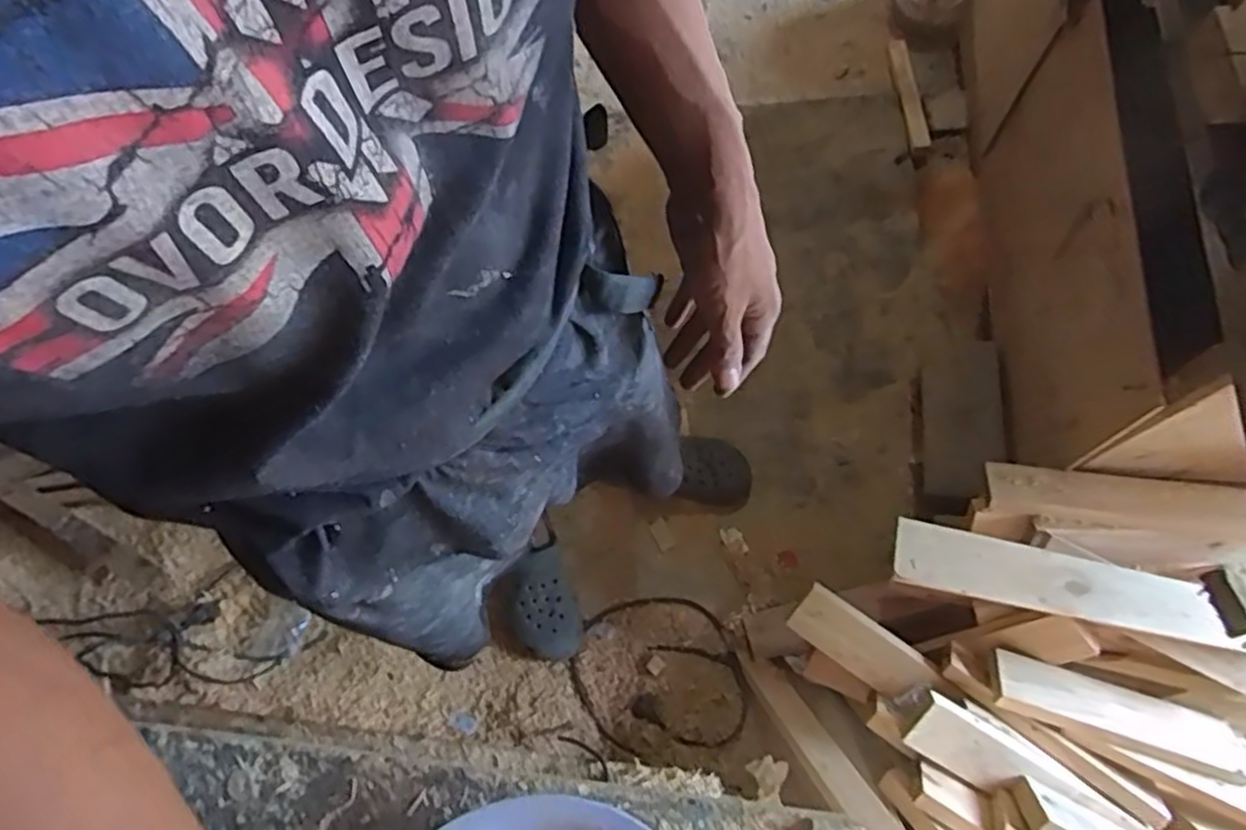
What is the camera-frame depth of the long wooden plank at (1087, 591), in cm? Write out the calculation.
Edges: (892, 562), (1240, 642)
Actual size parallel to the image plane ~ 44.9 cm
Size in the image = sqrt((1240 - 892)**2 + (642 - 562)**2) = 357 px
Focal length ~ 750 px
Distance = focal length * actual size / size in the image = 750 * 44.9 / 357 = 94.3 cm
